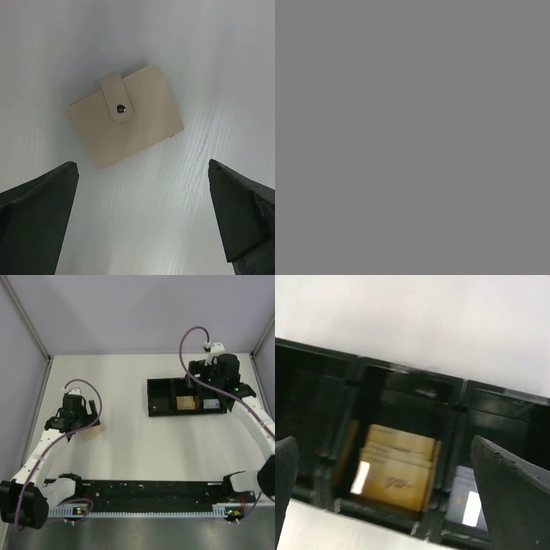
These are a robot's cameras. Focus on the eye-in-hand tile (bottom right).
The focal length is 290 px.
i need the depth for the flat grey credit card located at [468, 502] 0.354 metres.
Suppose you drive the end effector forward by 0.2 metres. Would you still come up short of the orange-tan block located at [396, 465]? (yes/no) No.
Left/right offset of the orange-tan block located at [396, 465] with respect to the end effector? Right by 0.008 metres.
